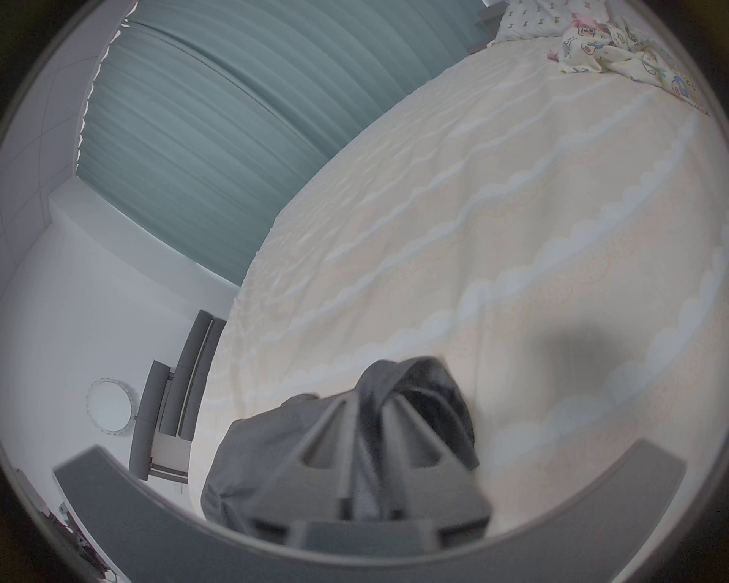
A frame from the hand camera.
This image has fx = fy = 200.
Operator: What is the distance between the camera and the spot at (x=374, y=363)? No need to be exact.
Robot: around 13 cm
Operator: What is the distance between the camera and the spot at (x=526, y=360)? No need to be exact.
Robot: around 7 cm
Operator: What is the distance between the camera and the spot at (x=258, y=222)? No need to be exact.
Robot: around 157 cm
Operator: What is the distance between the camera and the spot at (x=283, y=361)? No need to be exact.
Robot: around 22 cm
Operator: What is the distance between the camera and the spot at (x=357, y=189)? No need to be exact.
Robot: around 34 cm
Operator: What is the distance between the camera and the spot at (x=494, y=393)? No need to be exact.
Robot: around 8 cm
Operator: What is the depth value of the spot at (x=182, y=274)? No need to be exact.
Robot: around 155 cm
